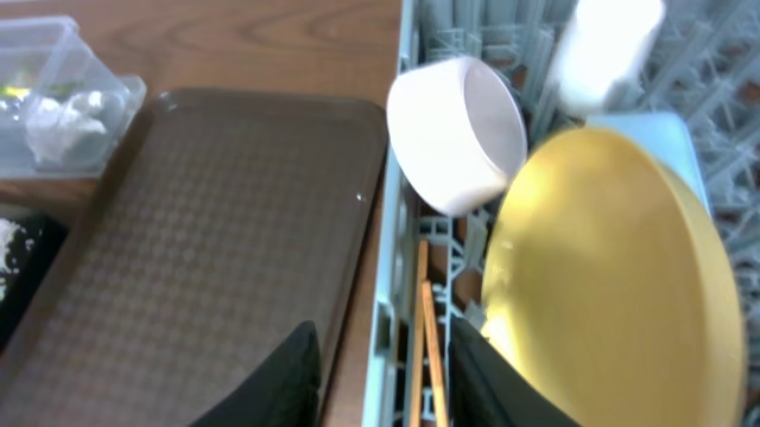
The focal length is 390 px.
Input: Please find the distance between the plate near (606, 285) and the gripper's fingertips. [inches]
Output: 5.7 in
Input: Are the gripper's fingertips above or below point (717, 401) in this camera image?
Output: Above
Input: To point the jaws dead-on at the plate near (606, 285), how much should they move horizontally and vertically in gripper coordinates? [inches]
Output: 4.4 in to the right and 1.5 in down
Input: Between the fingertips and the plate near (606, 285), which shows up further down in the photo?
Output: The fingertips
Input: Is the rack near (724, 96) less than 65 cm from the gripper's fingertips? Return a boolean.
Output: True
